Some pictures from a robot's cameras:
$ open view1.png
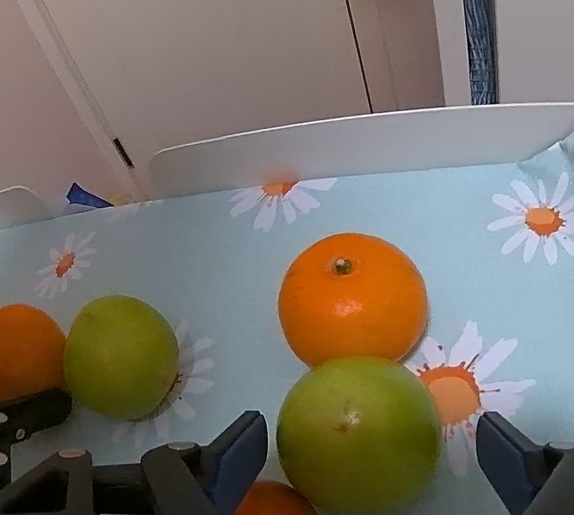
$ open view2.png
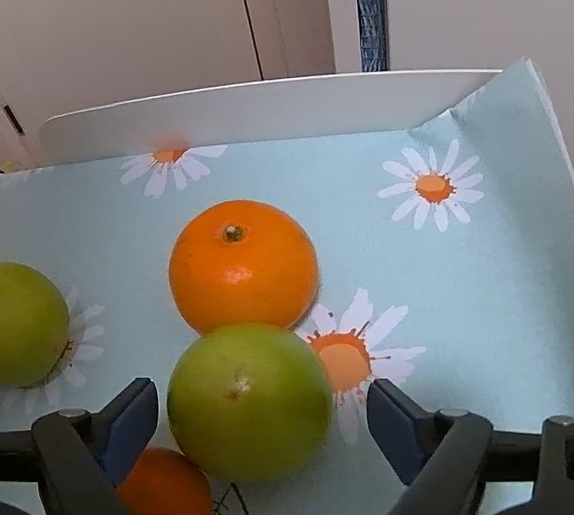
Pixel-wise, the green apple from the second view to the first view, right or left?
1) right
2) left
1
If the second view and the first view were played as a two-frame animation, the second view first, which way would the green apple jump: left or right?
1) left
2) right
2
